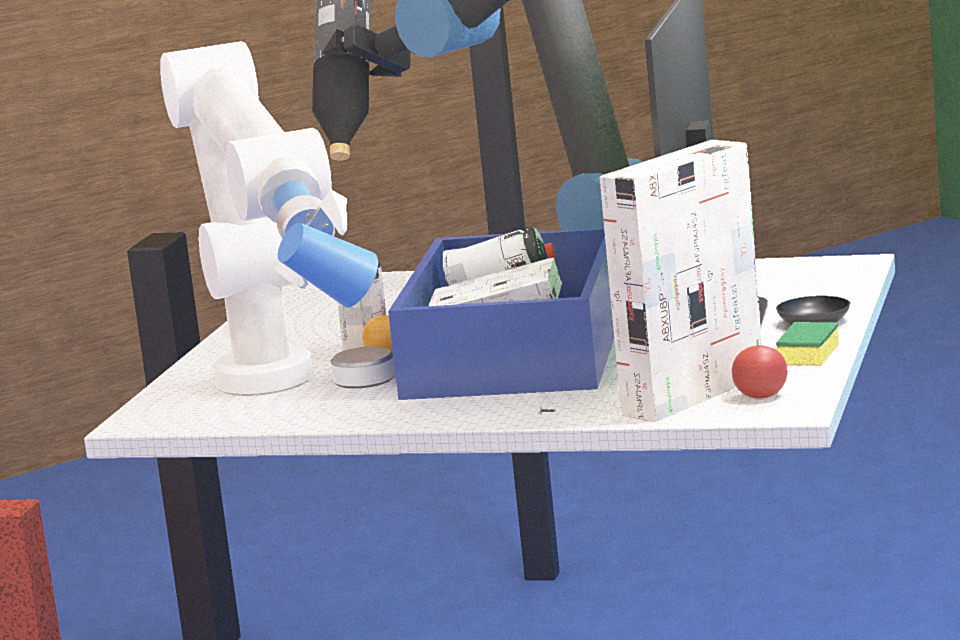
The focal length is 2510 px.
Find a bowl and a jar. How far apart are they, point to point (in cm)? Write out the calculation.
Bowl: pixel (813, 309), depth ≈ 342.3 cm
Jar: pixel (495, 256), depth ≈ 335.9 cm
Offset in the image plane ≈ 44.0 cm
Depth offset = 342.3 - 335.9 = 6.4 cm
Distance = √(offset in the image plane² + depth offset²) = √(44.0² + 6.4²) = 44.5 cm
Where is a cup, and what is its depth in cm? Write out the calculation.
Location: (329, 263)
Edge pixels: (287, 232), (369, 286)
Size in the image = √((369 - 287)² + (286 - 232)²) = 98 px
Real size ≈ 11.4 cm
Distance from the camera = focal length · real size / size in the image = 2510 · 11.4 / 98 = 292.0 cm
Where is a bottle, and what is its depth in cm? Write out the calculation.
Location: (339, 75)
Edge pixels: (313, 79), (368, 80)
Size in the image = √((368 - 313)² + (80 - 79)²) = 55 px
Real size ≈ 8.5 cm
Distance from the camera = focal length · real size / size in the image = 2510 · 8.5 / 55 = 387.9 cm
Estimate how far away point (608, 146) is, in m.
3.61
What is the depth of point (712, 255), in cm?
308.5
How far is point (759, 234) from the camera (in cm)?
706.9
